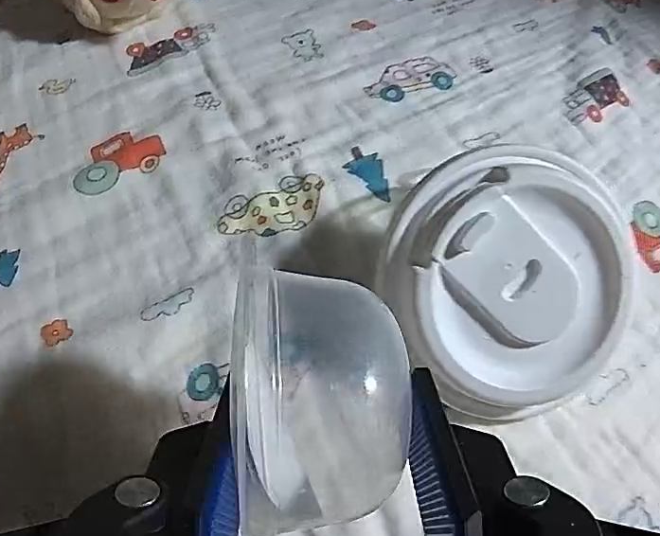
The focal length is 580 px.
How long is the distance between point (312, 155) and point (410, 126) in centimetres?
5.2

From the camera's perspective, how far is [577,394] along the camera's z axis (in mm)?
186

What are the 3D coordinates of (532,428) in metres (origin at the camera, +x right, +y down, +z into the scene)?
(0.072, 0.058, 0.194)

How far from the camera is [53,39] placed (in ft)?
1.013

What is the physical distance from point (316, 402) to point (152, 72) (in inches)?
9.61

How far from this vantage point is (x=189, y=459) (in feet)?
0.290

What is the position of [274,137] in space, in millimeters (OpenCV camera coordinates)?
(-26, -61, 267)

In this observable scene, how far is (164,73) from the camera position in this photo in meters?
0.291

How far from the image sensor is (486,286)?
0.176m

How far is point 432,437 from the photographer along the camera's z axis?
9.5 cm

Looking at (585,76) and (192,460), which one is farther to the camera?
(585,76)

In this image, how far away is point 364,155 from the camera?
10.37 inches

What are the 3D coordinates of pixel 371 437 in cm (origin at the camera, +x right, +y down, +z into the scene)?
(0.8, 3.3, 11.0)

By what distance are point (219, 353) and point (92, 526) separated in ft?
0.457

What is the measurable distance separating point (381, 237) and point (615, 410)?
0.117 m

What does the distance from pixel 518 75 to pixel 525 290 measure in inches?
7.05

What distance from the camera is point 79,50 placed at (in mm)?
302

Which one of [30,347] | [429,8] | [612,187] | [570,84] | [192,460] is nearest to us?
[192,460]

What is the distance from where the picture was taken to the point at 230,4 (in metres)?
0.332

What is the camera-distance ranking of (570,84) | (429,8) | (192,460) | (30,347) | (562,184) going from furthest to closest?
(429,8)
(570,84)
(30,347)
(562,184)
(192,460)

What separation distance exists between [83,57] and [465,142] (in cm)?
21.8

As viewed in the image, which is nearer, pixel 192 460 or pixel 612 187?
pixel 192 460

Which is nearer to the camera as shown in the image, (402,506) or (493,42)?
(402,506)
